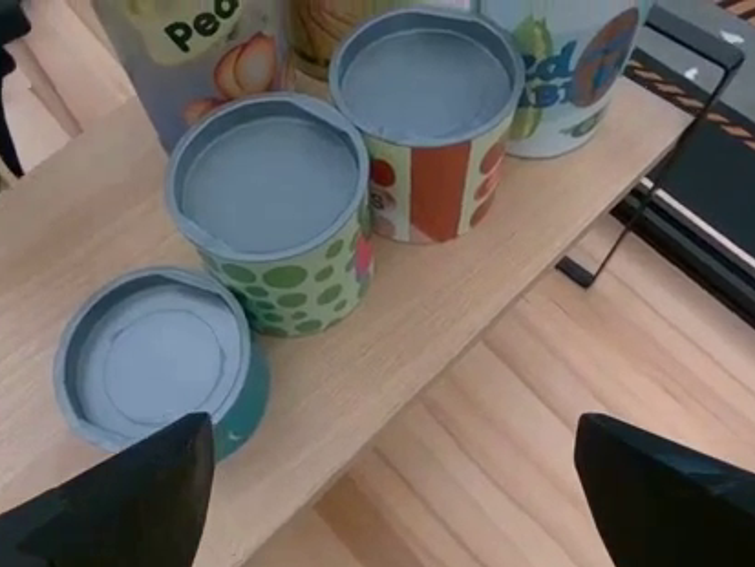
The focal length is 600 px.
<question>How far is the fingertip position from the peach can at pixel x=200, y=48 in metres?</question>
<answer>0.15</answer>
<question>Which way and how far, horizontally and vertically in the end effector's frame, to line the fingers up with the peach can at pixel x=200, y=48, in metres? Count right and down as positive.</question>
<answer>-0.06, -0.08</answer>
